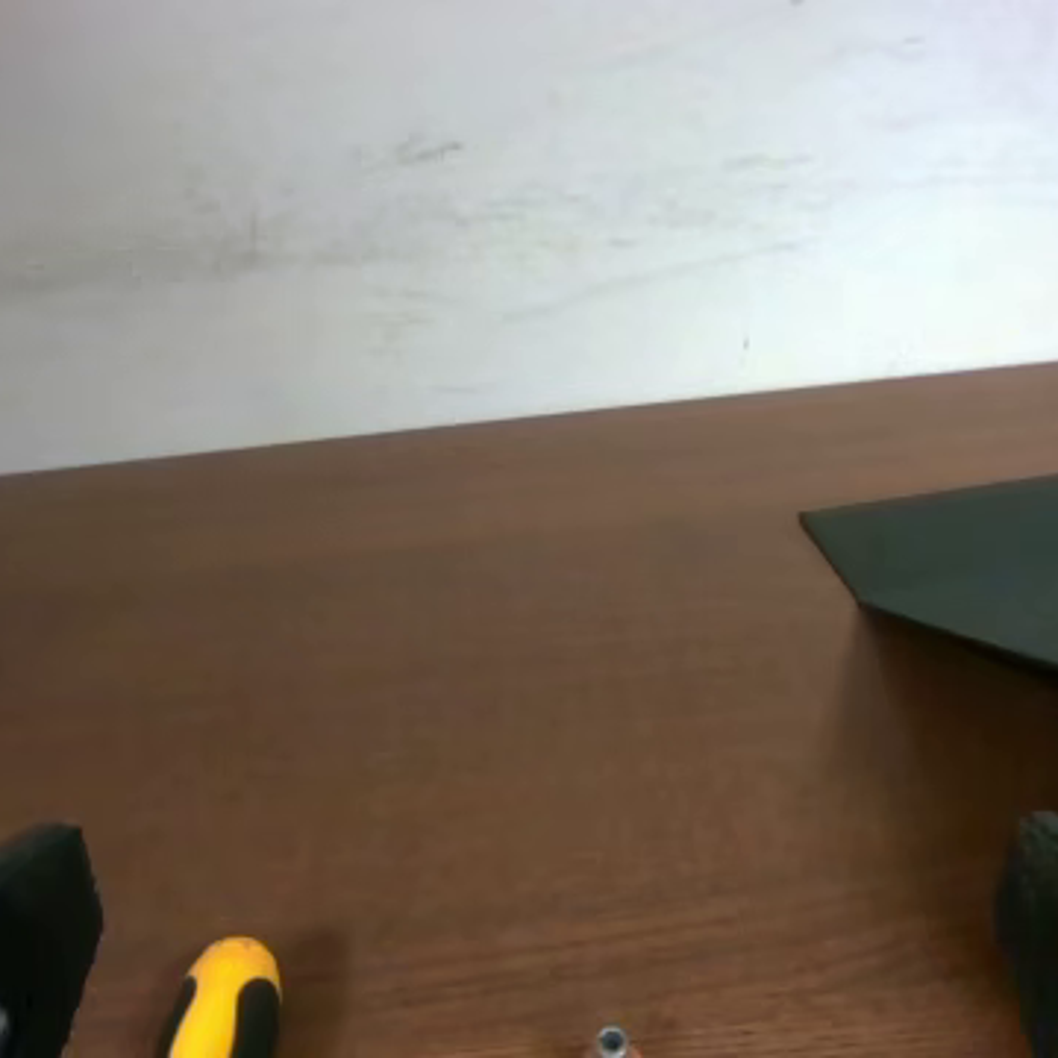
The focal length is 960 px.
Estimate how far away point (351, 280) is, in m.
0.589
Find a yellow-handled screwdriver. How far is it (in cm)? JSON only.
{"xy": [227, 1015], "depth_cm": 23.7}
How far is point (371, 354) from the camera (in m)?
0.612
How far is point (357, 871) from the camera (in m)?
0.314
